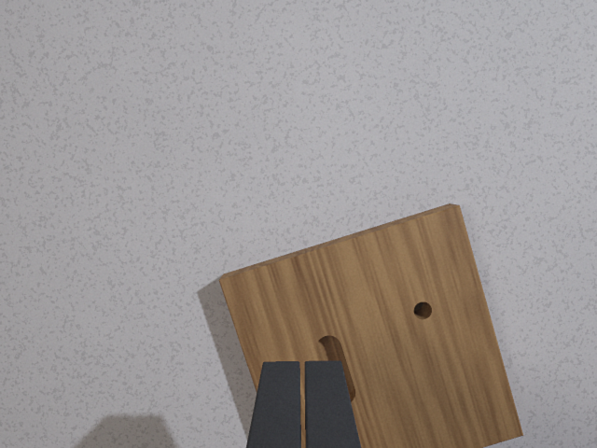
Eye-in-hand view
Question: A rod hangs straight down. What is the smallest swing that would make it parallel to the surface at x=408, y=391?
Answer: 90°

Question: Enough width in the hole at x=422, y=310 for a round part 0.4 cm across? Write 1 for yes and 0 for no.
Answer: 1

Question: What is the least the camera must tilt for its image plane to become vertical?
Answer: 84°

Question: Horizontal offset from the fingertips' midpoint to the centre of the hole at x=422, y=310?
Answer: 4.1 cm

